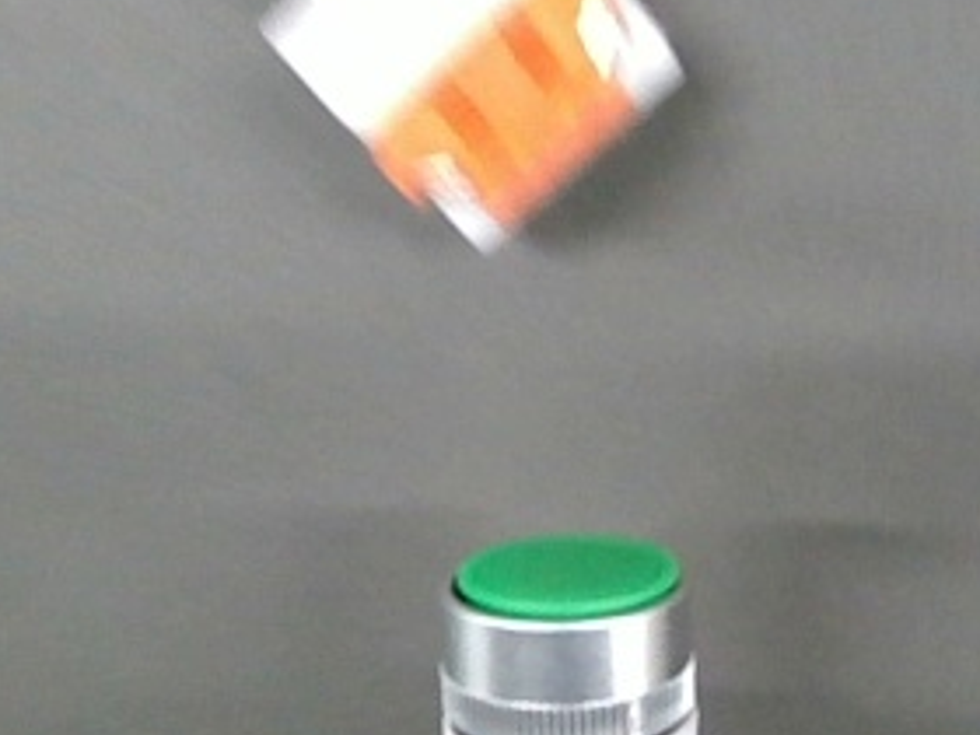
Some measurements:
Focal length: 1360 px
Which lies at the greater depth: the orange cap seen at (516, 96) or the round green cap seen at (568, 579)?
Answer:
Between the orange cap seen at (516, 96) and the round green cap seen at (568, 579), the one lying at greater depth is the orange cap.
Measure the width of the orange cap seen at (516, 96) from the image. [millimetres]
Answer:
Measured across, the orange cap seen at (516, 96) comes to 20 mm.
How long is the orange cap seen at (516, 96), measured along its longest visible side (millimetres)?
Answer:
The actual length of the orange cap seen at (516, 96) is close to 34 mm.
